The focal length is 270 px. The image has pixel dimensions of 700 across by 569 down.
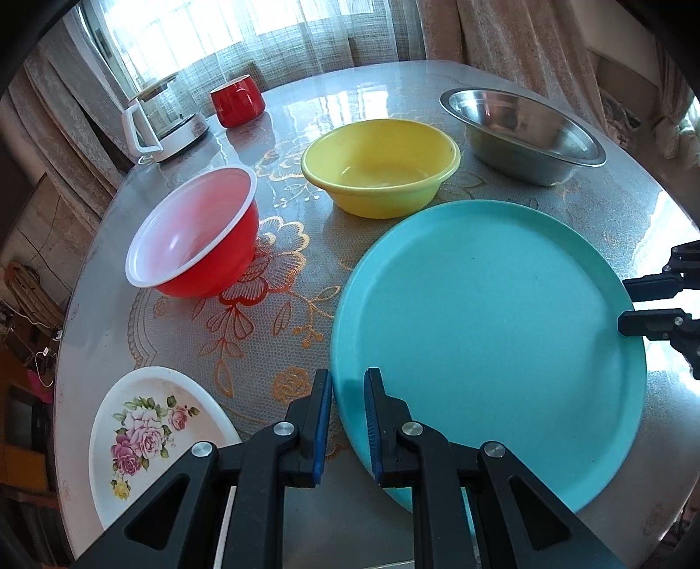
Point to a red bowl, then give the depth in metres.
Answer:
[197, 232], 0.202 metres

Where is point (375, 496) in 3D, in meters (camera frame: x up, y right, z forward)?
(-0.092, 0.013, 0.105)

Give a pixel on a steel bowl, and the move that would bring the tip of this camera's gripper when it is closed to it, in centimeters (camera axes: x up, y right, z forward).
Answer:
(525,131), offset (23.0, 20.0, 7.4)

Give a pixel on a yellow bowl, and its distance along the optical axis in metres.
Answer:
[381,171], 0.215 metres

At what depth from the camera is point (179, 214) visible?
18.6cm

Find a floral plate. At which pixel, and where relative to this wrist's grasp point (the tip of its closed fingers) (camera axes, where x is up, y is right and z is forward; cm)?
(153, 438), offset (-5.3, -12.8, -0.4)

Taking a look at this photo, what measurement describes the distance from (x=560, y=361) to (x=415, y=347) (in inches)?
3.42

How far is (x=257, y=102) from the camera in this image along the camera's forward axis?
35.8 cm

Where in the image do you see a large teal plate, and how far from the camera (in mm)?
(486,333), 132 mm

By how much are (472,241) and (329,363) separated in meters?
0.119

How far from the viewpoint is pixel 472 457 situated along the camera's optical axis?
2.65 inches

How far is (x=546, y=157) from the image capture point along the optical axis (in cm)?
13.9

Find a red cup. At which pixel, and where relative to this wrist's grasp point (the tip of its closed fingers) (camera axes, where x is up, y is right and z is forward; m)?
[239, 101], offset (0.383, -0.186, 0.201)

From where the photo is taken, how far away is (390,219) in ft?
0.621

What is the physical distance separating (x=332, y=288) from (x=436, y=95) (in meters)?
0.404

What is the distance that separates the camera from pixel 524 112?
0.193m

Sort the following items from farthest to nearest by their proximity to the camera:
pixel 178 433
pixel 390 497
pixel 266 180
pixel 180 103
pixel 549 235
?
pixel 180 103 > pixel 266 180 > pixel 549 235 > pixel 178 433 > pixel 390 497

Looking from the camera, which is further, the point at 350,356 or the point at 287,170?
the point at 287,170

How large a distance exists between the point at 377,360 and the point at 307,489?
7.7 cm

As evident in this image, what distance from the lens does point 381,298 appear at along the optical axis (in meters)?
0.152

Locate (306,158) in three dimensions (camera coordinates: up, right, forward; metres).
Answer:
(0.110, -0.031, 0.178)

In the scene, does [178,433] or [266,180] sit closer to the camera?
[178,433]

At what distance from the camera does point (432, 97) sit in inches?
12.57
